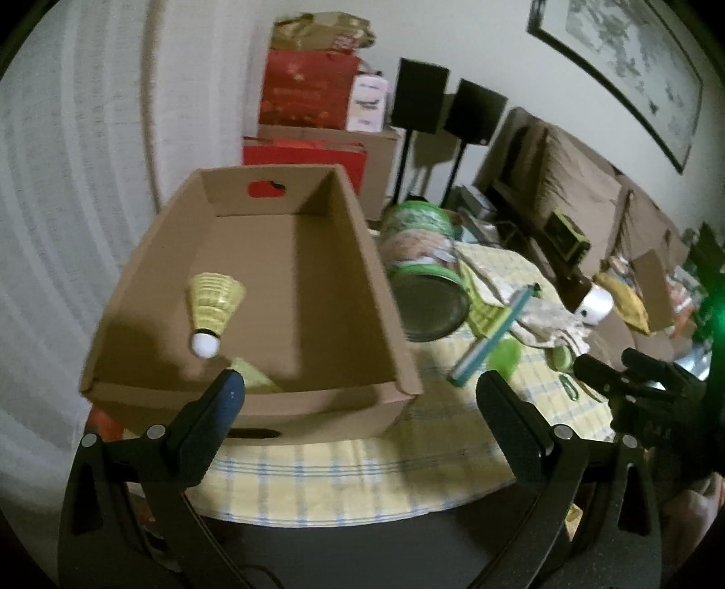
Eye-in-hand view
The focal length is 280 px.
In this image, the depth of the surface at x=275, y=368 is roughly 24.9 centimeters.
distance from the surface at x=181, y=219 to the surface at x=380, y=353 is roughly 29.5 centimeters
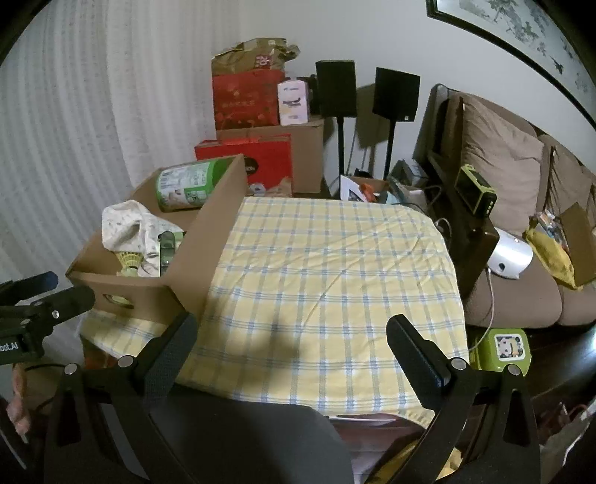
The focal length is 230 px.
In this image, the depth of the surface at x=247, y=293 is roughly 31.0 centimeters.
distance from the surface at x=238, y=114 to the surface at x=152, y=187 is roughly 41.2 centimeters
